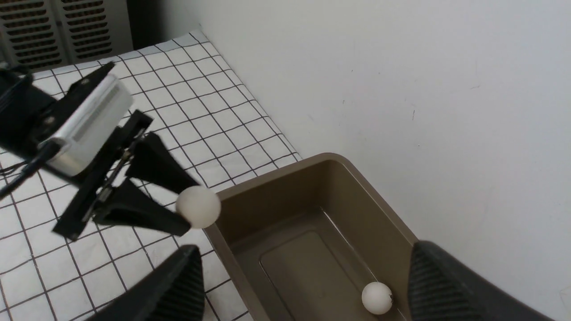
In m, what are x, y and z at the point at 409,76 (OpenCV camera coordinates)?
(0.128, -0.101, 0.450)

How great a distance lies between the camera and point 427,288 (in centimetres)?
10.6

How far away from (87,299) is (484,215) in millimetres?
462

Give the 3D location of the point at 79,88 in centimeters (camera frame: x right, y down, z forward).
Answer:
(-15.0, -5.5, 28.3)

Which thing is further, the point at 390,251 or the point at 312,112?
the point at 312,112

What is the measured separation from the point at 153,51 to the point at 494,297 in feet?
2.735

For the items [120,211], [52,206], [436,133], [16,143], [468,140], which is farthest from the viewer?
[52,206]

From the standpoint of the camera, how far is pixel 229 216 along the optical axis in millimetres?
529

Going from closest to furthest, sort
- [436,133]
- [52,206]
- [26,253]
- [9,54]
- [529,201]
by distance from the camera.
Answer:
[529,201]
[436,133]
[26,253]
[52,206]
[9,54]

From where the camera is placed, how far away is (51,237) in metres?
0.523

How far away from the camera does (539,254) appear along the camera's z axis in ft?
1.279

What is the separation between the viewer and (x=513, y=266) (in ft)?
1.375

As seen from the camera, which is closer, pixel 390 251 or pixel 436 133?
pixel 436 133

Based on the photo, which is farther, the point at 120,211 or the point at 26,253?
the point at 26,253

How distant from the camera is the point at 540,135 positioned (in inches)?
13.87

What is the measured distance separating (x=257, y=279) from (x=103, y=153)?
28.6 centimetres

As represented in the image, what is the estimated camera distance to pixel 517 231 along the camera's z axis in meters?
0.403

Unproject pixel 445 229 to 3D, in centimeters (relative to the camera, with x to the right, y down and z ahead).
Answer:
(18.0, 7.3, 48.2)

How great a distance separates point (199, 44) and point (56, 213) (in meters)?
0.459

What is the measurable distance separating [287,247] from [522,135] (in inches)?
13.11

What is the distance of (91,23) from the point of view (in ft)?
2.956

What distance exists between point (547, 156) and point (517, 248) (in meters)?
0.107

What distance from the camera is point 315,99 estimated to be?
2.010 feet
